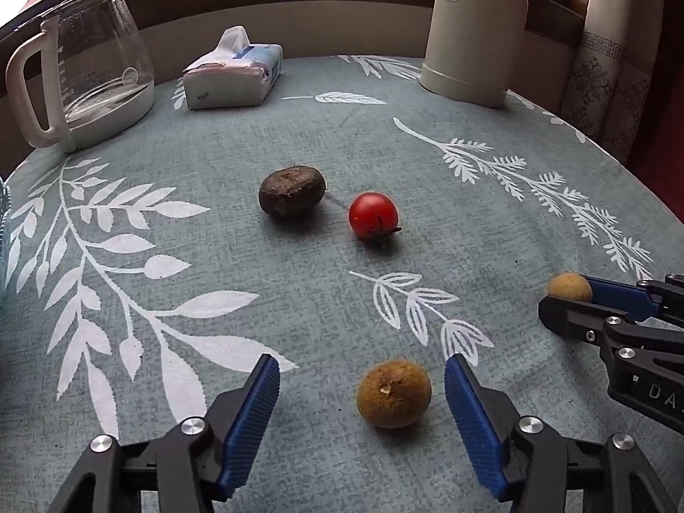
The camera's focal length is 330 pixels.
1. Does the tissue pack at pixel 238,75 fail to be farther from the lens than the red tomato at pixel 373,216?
no
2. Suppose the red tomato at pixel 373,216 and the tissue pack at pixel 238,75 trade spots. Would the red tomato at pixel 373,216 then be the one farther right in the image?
no
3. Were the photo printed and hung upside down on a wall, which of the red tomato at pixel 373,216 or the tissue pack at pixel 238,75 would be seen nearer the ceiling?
the red tomato
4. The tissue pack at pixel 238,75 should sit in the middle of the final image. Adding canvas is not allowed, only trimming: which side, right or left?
right
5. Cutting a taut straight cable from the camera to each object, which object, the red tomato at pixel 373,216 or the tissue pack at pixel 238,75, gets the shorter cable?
the red tomato
